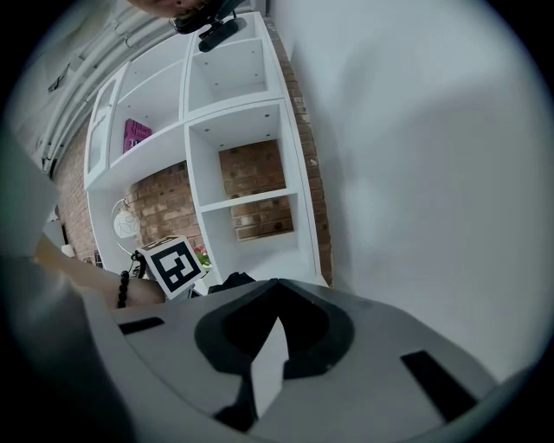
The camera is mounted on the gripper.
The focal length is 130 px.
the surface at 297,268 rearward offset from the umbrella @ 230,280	6.7 in
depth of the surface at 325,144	20.4 in
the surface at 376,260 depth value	13.4 in
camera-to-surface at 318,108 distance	18.7 in
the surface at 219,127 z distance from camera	13.5 in
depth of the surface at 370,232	14.2 in
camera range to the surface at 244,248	22.8 in
